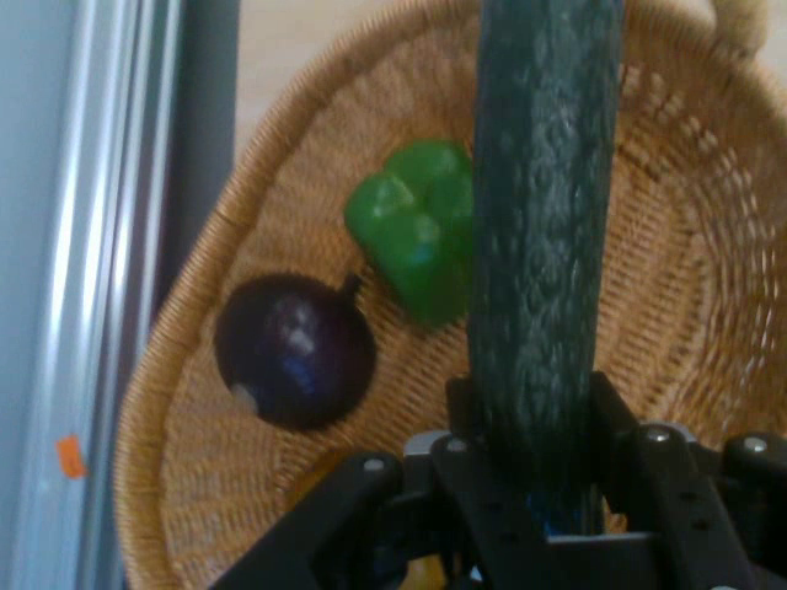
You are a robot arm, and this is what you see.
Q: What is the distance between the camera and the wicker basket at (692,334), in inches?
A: Maybe 13.0in.
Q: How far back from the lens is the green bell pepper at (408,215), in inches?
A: It's roughly 11.9in from the lens.
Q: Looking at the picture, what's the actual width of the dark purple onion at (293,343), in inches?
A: I'd put it at 2.8in.
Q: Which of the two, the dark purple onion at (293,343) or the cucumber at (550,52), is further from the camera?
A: The dark purple onion.
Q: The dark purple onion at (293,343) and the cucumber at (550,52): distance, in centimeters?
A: Straight line: 20.3cm.
